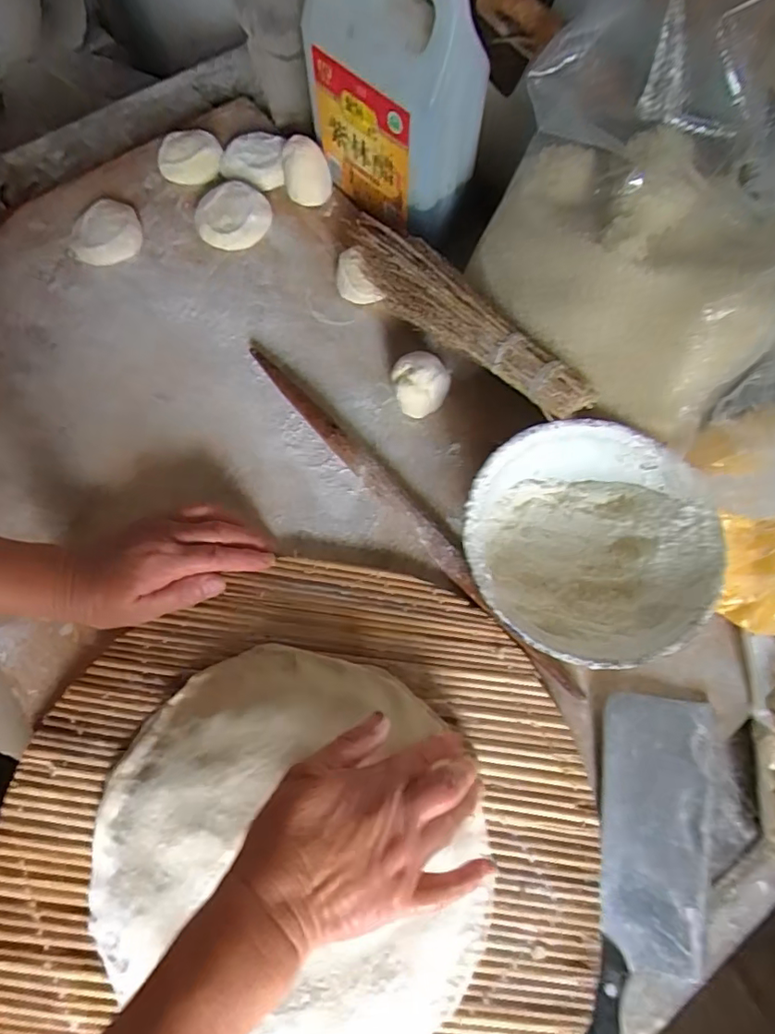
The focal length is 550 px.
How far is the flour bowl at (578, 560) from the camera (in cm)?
40.8
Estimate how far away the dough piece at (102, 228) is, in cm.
54.8
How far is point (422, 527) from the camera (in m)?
0.436
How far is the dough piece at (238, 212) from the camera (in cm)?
55.1
